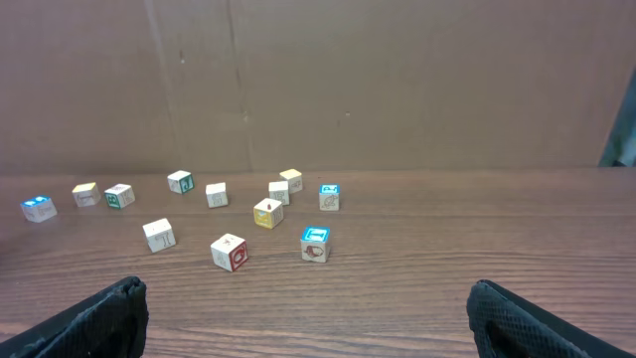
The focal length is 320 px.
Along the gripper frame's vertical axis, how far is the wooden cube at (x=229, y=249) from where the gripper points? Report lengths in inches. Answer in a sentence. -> The up/down move of the end effector in its own frame that lines it up with the wooden cube at (x=229, y=249) is 6.3 inches down.
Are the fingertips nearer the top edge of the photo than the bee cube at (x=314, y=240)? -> No.
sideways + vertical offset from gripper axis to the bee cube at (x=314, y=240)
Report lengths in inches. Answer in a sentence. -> To center the bee cube at (x=314, y=240) on the tool axis, the gripper moves 0.1 inches left and 6.1 inches down.
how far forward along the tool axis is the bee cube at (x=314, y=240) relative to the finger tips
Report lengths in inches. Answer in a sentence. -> Measured along the approach axis, the fingertips are short of the bee cube at (x=314, y=240) by 9.7 inches.
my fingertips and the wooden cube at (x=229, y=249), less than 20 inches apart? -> yes
